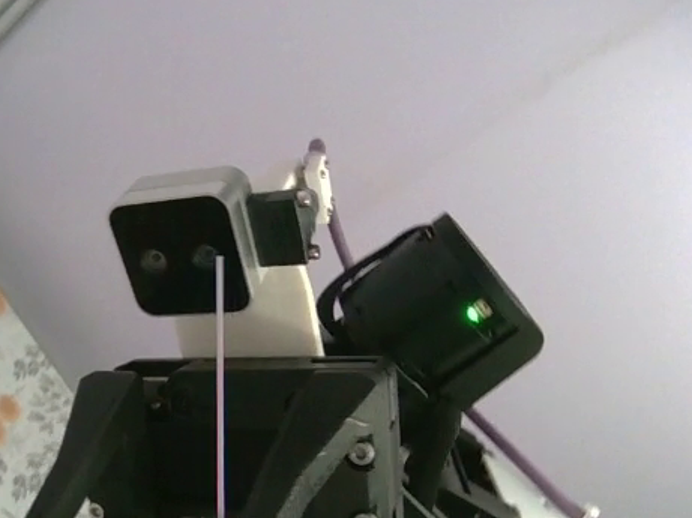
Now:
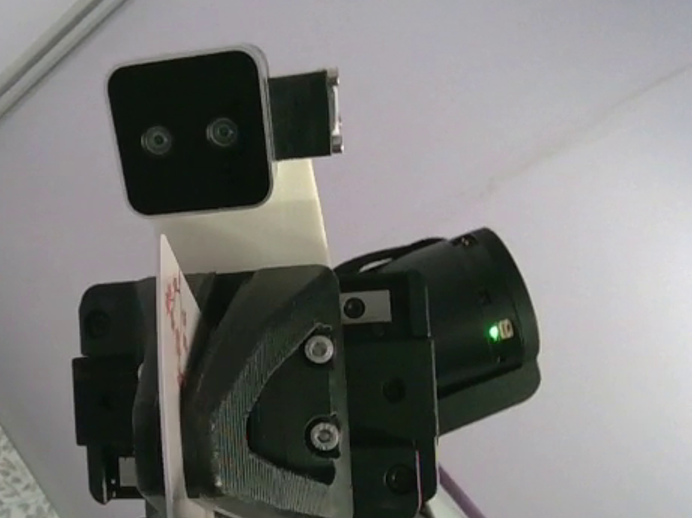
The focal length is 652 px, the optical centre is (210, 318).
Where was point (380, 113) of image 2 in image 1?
[430, 2]
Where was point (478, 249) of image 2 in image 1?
moved
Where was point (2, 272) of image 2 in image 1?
[30, 186]
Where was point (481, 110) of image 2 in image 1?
out of view
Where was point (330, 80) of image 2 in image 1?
moved
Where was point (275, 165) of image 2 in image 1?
moved
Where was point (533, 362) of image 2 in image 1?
moved
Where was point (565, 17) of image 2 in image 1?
out of view
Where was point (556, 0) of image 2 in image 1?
out of view
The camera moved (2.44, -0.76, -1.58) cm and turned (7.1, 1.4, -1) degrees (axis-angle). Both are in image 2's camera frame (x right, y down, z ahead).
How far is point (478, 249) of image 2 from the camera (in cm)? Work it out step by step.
Same point in image 1: it moved, so can't triangulate
Depth by eye ≈ 24.4 cm
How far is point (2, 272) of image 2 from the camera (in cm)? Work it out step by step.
Same point in image 1: (30, 186)
Lens distortion: small
Without the rotation = (30, 186) rotated by (-7.1, -1.4, 1) degrees = (18, 265)
Disparity in x = 18 - 2 = 16 px
Pixels from centre = 18 - 210 = -192 px
Depth = (focal length * move right - pixels from centre * move ahead) / disparity = (652 * 2.44 - (-192) * (-1.58)) / 16 = (1590.88 - 303.36) / 16 = 1287.52 / 16 = 80.5 cm
